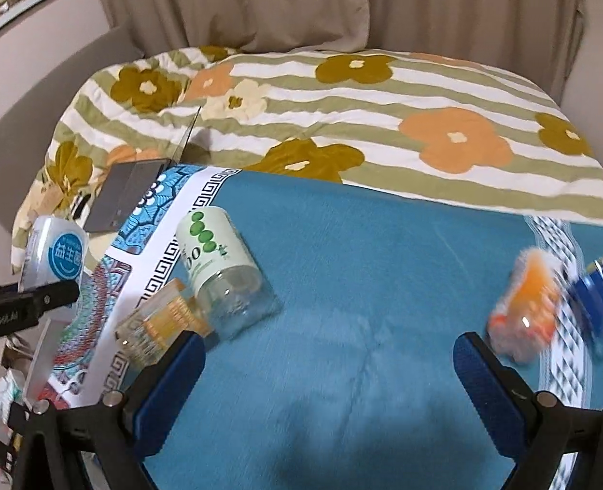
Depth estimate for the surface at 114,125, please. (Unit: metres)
around 0.866 m
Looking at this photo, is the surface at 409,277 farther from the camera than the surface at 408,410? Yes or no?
yes
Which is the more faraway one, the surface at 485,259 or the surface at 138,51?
the surface at 138,51
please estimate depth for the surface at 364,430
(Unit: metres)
around 0.197 m
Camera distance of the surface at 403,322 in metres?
around 0.242 m
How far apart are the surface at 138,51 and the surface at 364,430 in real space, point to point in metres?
around 1.825 m
